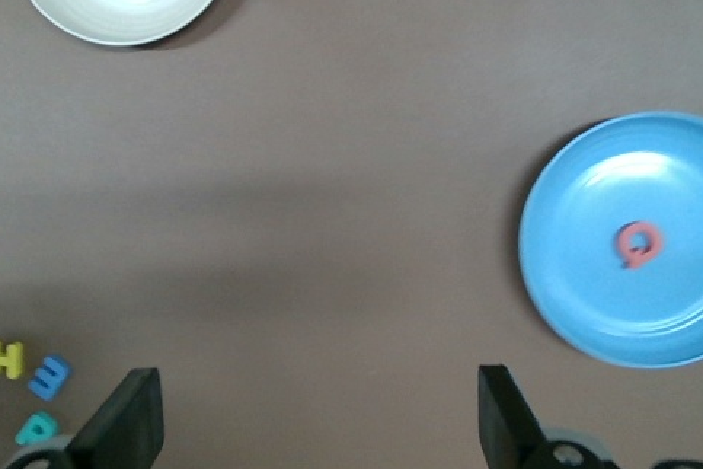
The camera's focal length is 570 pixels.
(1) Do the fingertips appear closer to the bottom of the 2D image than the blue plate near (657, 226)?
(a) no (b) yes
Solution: (b)
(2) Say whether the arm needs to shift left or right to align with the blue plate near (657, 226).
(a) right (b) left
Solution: (a)
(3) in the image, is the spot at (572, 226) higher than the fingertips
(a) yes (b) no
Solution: (a)
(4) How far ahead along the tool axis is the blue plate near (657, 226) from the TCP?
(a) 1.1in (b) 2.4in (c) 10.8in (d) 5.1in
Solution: (c)
